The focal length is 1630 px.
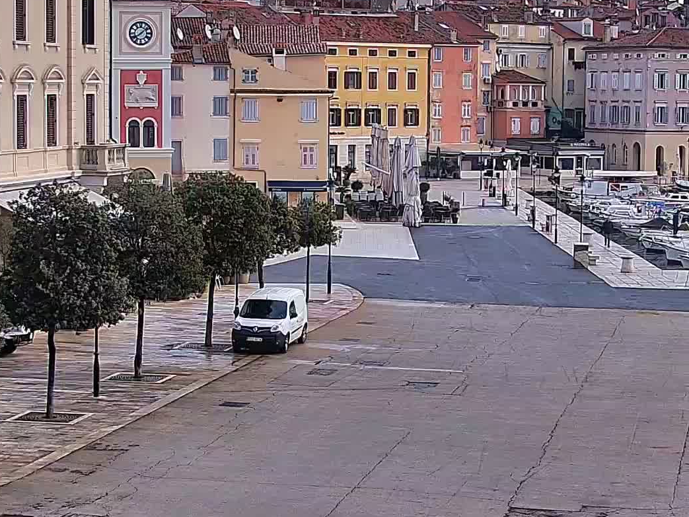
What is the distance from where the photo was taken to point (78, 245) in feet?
85.3

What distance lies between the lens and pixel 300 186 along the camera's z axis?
6979cm

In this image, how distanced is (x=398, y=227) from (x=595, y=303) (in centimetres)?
2402

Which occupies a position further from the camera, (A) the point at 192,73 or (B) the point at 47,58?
(A) the point at 192,73

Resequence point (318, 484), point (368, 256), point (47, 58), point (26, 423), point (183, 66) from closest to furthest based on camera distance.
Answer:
point (318, 484)
point (26, 423)
point (47, 58)
point (368, 256)
point (183, 66)

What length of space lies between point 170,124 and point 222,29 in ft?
64.0

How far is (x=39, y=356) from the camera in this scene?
32.9m

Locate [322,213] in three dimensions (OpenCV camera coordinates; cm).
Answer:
(-56, -116, 4235)

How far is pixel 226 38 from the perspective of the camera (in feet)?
239

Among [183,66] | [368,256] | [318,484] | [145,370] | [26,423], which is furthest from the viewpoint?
[183,66]

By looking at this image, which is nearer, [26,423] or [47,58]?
[26,423]

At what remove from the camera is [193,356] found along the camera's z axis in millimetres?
33847

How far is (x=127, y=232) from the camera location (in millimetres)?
29366

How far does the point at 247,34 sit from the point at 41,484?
188 feet

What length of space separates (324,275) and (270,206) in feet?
39.6

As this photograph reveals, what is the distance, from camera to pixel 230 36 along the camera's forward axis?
73.9 meters

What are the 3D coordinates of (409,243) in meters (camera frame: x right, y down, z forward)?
(2.41, -0.55, 60.57)

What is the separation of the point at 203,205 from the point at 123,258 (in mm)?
5250

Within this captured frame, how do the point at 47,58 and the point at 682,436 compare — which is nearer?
the point at 682,436

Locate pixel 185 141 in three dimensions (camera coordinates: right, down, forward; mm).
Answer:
(-6389, -4708, 65890)

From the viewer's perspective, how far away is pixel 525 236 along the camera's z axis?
65.0 m

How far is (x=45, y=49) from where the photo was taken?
126ft

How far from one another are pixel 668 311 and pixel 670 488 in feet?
71.2
